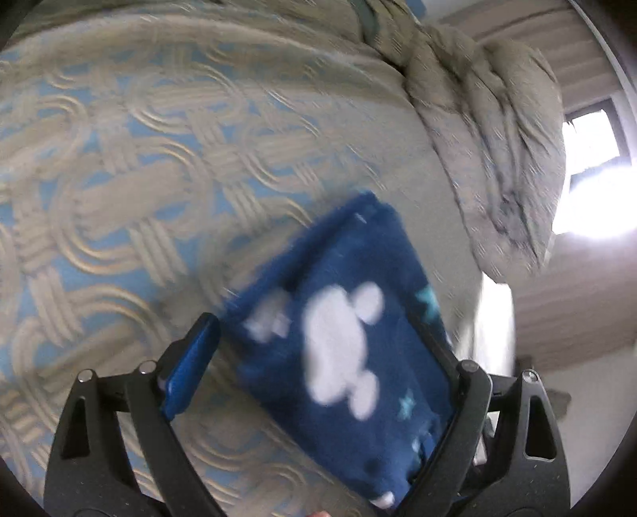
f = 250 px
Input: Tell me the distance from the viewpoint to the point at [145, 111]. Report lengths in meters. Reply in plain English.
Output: The range from the camera to the point at [145, 111] is 0.095 meters.
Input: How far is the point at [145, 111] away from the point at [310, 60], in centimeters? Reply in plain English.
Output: In the real scene, the point at [145, 111] and the point at [310, 60] are separated by 17.7 centimeters, point to point.
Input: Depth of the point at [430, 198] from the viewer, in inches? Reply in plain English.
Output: Looking through the camera, the point at [430, 198] is about 12.2 inches away.
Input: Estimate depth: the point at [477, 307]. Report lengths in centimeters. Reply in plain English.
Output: The camera is separated from the point at [477, 307] by 36.0 centimeters.
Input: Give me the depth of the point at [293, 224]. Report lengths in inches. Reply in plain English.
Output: Relative to the camera, the point at [293, 224] sits at a depth of 5.7 inches.
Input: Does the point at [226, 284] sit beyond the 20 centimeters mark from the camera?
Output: no
